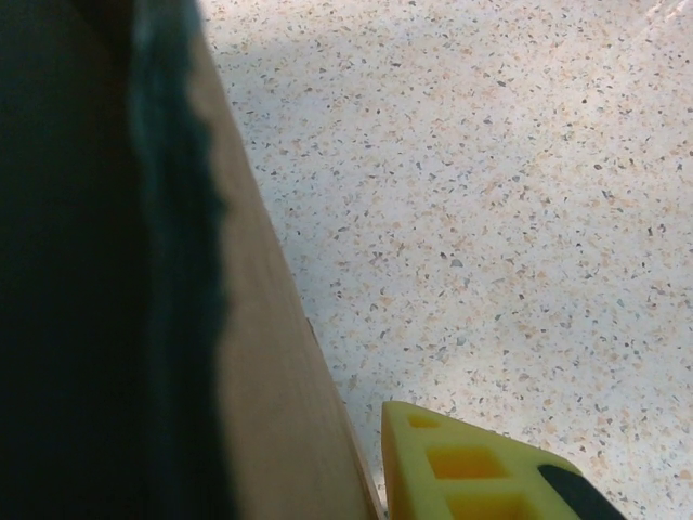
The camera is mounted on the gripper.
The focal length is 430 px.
Q1. Depth reading at the spot at pixel [609, 341]? (Unit: millimeters)
A1. Approx. 182 mm

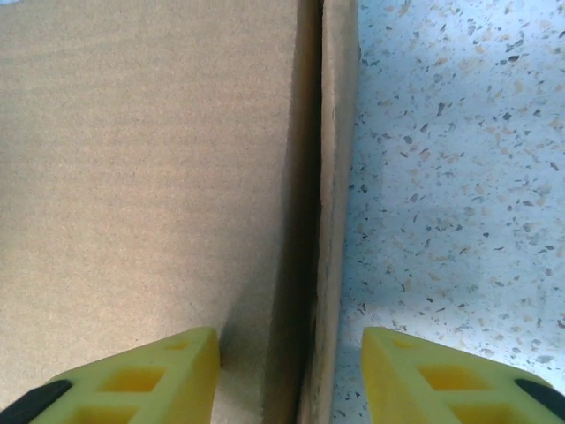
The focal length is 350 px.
Q2. Depth reading at the spot at pixel [201, 325]? (Unit: millimeters)
A2. Approx. 105 mm

